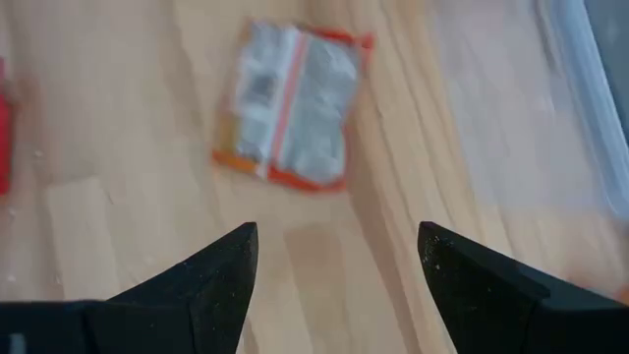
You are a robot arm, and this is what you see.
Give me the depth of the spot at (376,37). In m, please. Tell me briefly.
0.320 m, roughly.
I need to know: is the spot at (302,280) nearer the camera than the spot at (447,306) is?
no
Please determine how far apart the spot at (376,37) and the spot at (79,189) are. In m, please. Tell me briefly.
Roughly 0.305 m in a straight line.
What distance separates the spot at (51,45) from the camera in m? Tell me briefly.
Close to 0.276 m.
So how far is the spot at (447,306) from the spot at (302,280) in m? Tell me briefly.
I'd say 0.204 m.
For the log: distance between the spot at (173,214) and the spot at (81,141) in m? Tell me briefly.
Somewhere around 0.100 m.
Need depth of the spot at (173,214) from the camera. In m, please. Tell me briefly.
That's 0.272 m.
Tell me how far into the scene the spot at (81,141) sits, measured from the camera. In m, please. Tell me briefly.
Maybe 0.269 m.
